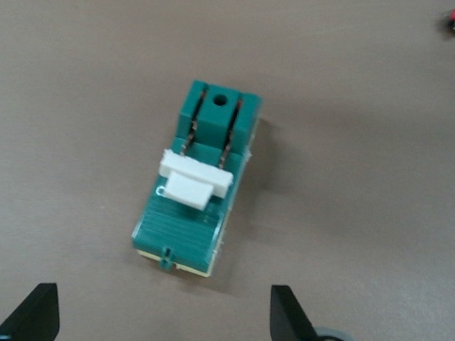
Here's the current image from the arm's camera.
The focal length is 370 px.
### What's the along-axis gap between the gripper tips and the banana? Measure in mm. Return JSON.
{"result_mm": null}

